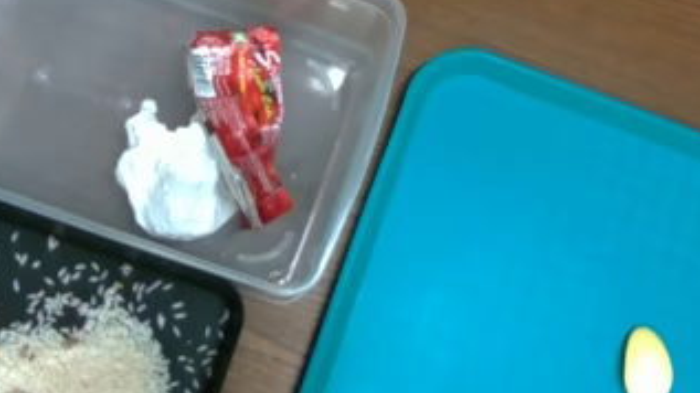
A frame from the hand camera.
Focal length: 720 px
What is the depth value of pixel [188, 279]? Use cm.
The depth is 46.3 centimeters.

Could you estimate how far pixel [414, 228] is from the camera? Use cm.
49.7 centimeters.

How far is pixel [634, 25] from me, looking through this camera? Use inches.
About 21.7 inches from the camera.

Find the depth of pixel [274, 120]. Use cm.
It's 47.3 centimeters away.

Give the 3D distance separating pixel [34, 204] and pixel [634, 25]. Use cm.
44.2 centimeters

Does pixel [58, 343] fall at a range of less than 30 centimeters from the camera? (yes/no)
No.

